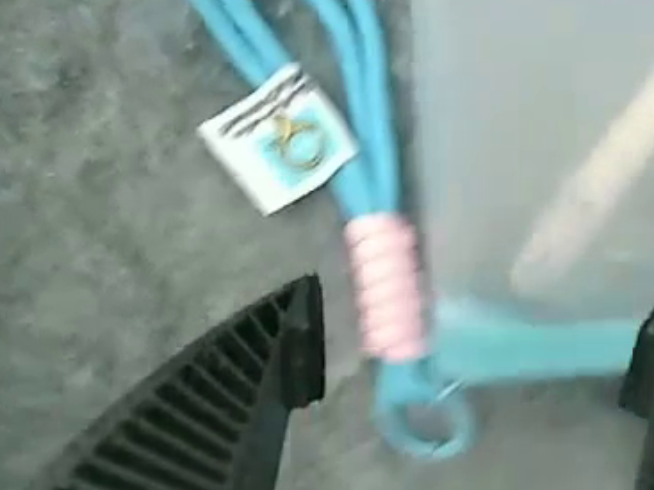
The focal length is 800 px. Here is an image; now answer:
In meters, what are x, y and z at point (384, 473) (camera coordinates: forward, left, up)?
(0.197, -0.014, -0.054)

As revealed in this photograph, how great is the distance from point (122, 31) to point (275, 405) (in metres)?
0.128

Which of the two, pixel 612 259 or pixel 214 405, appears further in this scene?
pixel 612 259

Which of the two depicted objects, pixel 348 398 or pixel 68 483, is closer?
pixel 68 483

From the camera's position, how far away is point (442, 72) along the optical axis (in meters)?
0.195

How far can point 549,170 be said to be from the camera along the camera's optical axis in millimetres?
192

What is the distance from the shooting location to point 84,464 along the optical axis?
9.2 centimetres

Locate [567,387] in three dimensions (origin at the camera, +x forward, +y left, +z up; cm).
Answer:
(19.2, -5.7, -3.4)

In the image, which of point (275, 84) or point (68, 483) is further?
point (275, 84)

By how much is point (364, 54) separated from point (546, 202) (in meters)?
0.058

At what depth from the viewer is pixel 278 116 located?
19.8cm

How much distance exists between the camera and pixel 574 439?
191 millimetres

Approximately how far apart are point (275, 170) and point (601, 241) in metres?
0.081

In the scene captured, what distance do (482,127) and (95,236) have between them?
99 millimetres

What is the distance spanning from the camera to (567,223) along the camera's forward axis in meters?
0.192

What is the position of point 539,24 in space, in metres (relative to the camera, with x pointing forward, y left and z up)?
(0.193, -0.053, 0.055)

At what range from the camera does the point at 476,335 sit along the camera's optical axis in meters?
0.193

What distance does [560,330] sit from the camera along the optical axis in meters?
0.191

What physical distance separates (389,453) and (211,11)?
0.116m

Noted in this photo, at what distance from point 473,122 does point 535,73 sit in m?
0.020

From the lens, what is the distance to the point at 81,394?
20.6cm
